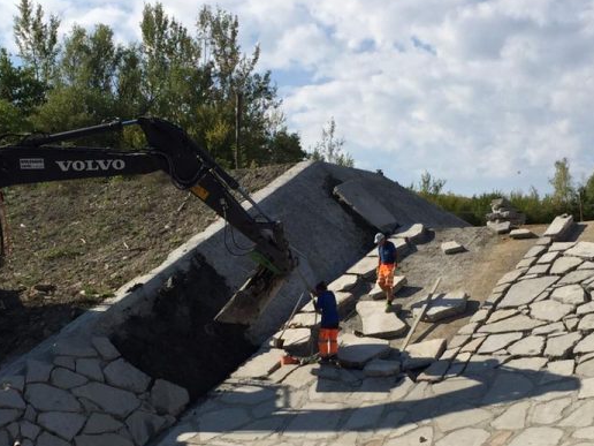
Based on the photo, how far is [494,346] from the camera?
1245 centimetres

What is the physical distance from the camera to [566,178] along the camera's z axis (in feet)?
120

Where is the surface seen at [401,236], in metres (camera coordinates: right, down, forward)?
(1.57, 0.22, 16.35)

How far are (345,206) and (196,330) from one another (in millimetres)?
4590

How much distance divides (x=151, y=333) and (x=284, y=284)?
2184mm

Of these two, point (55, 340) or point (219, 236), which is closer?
point (55, 340)

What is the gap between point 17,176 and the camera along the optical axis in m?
12.5

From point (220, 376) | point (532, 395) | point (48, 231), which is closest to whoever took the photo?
point (532, 395)

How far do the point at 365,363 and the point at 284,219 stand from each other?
4228mm

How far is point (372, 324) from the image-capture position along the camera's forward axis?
532 inches

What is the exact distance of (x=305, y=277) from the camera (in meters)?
15.4

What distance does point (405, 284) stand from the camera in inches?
584

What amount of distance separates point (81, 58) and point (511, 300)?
29438 millimetres

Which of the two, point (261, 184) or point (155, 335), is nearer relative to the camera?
point (155, 335)

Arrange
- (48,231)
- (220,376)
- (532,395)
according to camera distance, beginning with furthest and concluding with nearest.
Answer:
(48,231) > (220,376) > (532,395)

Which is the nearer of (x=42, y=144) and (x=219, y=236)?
(x=42, y=144)

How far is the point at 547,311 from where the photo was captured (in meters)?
13.0

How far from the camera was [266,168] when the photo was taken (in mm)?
18284

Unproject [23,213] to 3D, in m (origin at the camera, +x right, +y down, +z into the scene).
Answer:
(-4.55, -0.15, 18.01)

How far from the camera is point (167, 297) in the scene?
542 inches

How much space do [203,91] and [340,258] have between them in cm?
1610

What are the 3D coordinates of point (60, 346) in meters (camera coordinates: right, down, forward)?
(-2.74, 1.43, 12.42)

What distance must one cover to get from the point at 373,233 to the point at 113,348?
18.6ft
